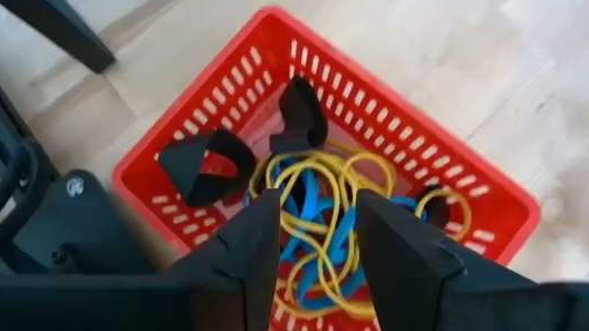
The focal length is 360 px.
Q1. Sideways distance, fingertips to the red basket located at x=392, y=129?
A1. Right 4.3 centimeters.

